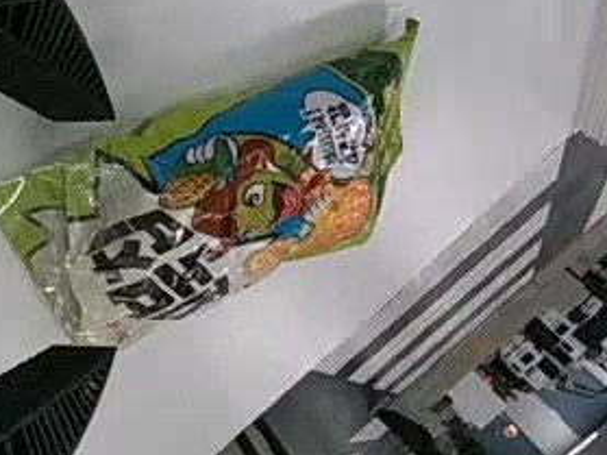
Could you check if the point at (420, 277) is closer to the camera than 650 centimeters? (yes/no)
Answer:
Yes.
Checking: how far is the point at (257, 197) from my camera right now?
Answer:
23.2 centimeters.
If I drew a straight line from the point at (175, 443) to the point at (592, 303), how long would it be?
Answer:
910.4 centimeters.
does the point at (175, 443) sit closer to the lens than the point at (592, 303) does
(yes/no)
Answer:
Yes.
